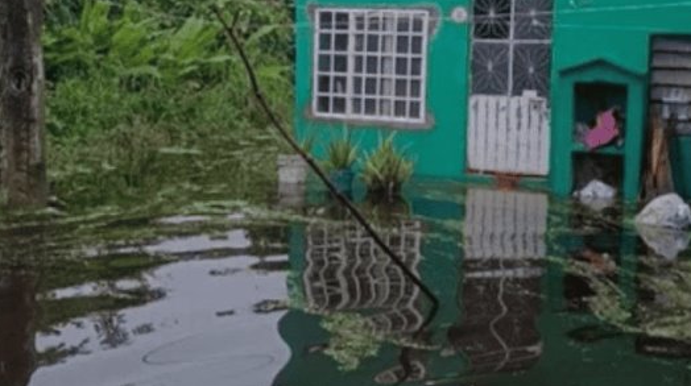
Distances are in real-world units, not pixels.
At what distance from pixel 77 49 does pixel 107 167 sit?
350 cm

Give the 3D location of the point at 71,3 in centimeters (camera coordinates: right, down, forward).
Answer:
(-409, -284, 1633)

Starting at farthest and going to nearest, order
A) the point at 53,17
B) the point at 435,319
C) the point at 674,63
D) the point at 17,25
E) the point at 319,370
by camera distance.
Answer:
the point at 53,17
the point at 674,63
the point at 17,25
the point at 435,319
the point at 319,370

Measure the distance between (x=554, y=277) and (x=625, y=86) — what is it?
4.14 m

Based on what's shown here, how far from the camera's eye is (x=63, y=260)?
7.35 m

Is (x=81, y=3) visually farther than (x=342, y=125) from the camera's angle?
Yes

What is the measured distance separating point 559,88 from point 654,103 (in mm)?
954

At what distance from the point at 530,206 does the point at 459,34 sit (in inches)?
93.7

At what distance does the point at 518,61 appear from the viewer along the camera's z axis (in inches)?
456

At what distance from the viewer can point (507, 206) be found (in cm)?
1023

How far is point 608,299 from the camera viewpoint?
661 centimetres

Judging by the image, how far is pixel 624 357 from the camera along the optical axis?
5426 millimetres

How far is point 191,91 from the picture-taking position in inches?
640

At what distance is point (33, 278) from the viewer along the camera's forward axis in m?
6.81

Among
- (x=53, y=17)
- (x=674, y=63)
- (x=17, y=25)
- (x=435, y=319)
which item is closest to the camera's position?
(x=435, y=319)

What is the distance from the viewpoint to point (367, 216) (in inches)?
370

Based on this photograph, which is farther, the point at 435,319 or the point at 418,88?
the point at 418,88

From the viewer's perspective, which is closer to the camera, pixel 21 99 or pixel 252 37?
pixel 21 99

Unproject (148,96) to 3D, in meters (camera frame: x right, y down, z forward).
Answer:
(-2.73, -1.33, 15.14)

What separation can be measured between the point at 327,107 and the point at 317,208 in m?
2.99

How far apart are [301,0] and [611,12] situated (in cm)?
354

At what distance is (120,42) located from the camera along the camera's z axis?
15.2 meters

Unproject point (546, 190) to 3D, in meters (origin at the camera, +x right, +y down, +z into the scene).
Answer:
(2.09, -0.03, 11.30)
